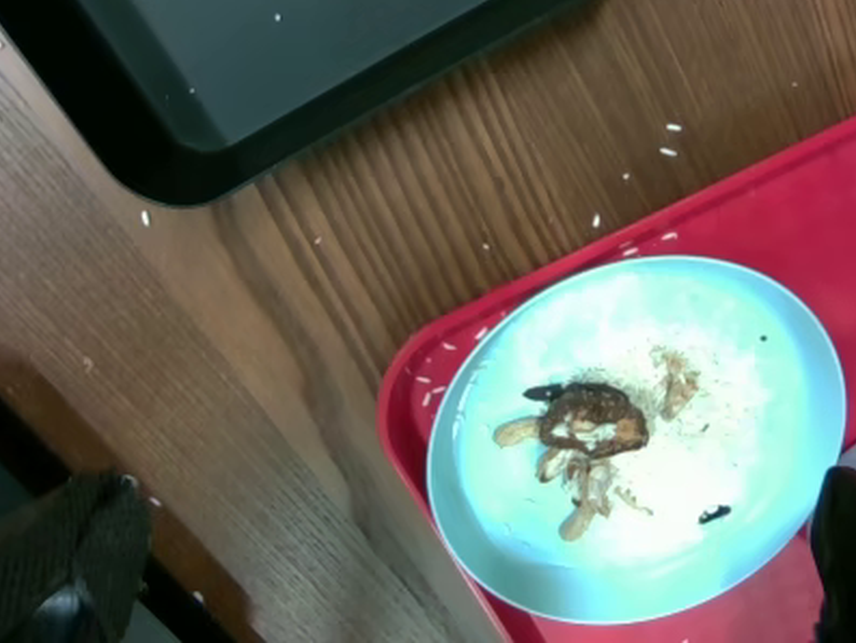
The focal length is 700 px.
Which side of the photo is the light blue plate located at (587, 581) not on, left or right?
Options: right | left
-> left
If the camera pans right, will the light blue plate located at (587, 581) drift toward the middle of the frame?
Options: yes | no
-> yes
